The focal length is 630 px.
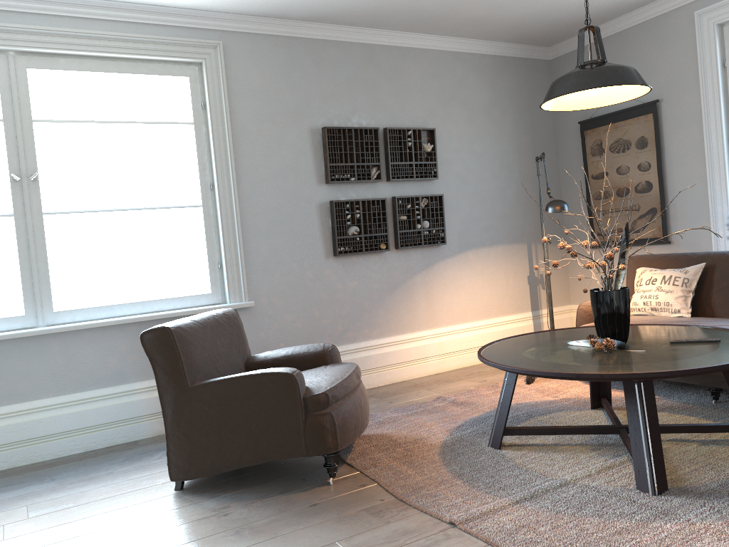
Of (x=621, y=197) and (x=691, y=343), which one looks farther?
(x=621, y=197)

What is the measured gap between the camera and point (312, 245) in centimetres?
465

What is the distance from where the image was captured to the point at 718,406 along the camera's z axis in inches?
137

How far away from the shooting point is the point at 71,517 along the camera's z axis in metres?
2.80

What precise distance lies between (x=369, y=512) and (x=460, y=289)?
2.99m

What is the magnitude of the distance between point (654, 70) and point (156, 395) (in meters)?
4.43

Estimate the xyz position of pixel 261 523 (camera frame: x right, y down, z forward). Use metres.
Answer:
(-0.41, 1.02, 2.54)

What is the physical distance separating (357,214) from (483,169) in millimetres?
1365

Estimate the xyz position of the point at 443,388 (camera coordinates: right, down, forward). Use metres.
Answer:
(0.58, 0.86, 4.57)

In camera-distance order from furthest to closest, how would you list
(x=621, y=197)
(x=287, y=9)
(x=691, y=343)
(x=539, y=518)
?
(x=621, y=197)
(x=287, y=9)
(x=691, y=343)
(x=539, y=518)

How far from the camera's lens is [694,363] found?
249 cm

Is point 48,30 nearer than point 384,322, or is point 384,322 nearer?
point 48,30

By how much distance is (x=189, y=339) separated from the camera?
302 cm

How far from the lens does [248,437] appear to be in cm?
288

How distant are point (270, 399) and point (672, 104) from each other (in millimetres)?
3937

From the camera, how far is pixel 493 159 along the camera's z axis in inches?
218

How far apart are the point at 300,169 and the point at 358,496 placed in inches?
102

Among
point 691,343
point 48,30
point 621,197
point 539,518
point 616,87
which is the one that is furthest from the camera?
point 621,197

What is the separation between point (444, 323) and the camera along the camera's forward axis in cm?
523

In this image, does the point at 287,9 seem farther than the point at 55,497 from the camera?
Yes

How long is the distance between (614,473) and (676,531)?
0.55 metres

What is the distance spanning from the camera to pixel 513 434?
10.3ft

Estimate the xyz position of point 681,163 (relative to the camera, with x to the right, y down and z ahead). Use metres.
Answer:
(2.45, -0.82, 4.87)
